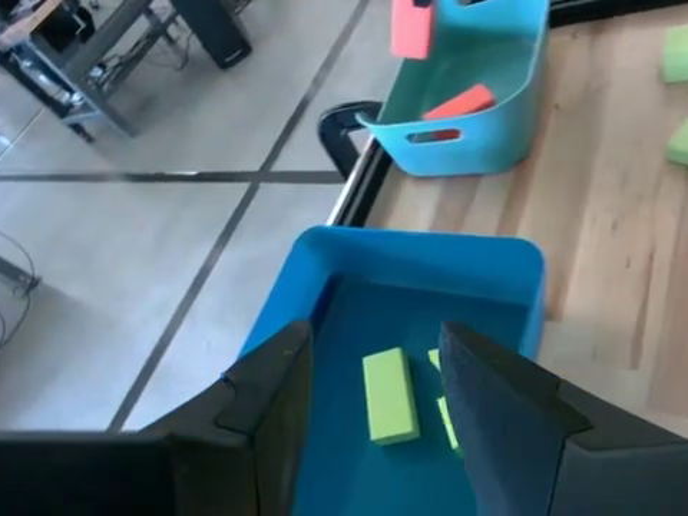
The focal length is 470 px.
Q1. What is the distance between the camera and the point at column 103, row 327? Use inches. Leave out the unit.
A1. 81.4

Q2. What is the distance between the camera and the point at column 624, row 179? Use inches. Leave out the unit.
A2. 13.6

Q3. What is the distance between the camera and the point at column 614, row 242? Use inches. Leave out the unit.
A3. 12.7

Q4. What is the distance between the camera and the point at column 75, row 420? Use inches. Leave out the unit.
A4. 70.8

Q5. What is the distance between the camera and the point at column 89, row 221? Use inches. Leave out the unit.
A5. 108.1

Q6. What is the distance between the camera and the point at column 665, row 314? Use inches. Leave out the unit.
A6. 11.1

